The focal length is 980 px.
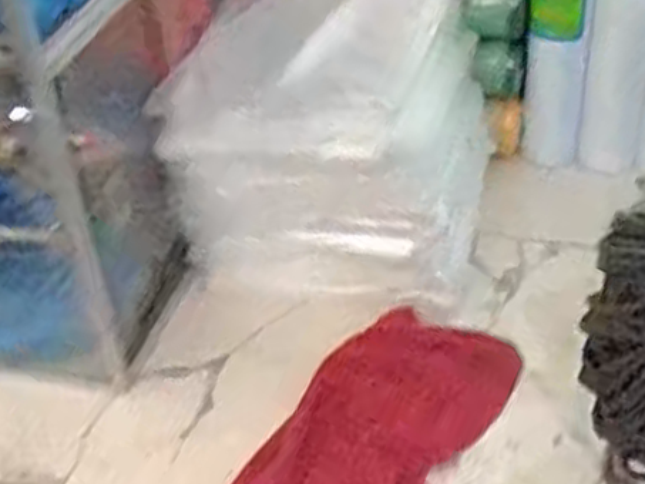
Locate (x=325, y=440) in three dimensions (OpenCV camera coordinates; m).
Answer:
(0.002, 0.152, 0.747)

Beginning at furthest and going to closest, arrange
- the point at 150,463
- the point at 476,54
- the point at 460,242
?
the point at 476,54 > the point at 460,242 > the point at 150,463

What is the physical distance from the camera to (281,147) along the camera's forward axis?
32.13 inches

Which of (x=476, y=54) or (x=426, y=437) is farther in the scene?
(x=476, y=54)

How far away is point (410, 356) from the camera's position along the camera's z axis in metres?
0.82

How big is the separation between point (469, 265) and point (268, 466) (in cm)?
29.4

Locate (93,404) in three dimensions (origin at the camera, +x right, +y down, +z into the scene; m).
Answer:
(-0.191, 0.136, 0.816)

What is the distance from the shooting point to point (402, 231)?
0.82m

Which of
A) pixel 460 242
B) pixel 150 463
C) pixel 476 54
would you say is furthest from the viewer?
pixel 476 54

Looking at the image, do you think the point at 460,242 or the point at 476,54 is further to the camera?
the point at 476,54

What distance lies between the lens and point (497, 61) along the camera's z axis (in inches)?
38.90

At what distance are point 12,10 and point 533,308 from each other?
504 millimetres

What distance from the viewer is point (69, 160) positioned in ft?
2.40

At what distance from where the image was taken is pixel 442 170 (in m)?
0.83

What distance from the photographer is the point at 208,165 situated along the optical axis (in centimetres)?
83.7

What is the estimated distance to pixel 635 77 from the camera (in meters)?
0.98

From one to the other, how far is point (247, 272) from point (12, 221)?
20.9 cm

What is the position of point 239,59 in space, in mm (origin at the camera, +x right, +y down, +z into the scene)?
(-69, -154, 824)

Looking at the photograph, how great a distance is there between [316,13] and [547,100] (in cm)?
28.9

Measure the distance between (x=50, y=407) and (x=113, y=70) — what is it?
28.6 cm

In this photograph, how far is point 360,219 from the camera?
81.8 centimetres

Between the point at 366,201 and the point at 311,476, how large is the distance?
228 millimetres
